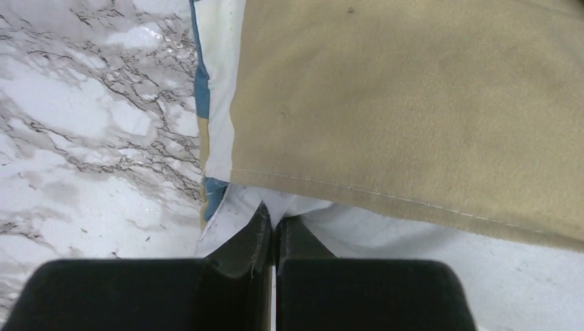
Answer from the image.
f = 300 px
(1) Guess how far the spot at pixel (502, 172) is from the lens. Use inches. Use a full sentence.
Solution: Seen from the camera, the spot at pixel (502, 172) lies at a depth of 3.9 inches.
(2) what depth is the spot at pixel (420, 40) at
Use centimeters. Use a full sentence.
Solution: The estimated depth of the spot at pixel (420, 40) from the camera is 11.5 centimeters.
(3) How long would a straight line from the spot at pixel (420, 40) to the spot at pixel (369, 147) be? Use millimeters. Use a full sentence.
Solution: The distance of the spot at pixel (420, 40) from the spot at pixel (369, 147) is about 49 millimeters.
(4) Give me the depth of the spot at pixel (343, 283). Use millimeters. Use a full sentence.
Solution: From the viewpoint of this photo, the spot at pixel (343, 283) is 32 millimeters away.
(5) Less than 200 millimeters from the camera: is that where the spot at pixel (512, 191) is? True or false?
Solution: true
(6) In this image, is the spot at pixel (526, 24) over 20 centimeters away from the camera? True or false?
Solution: false
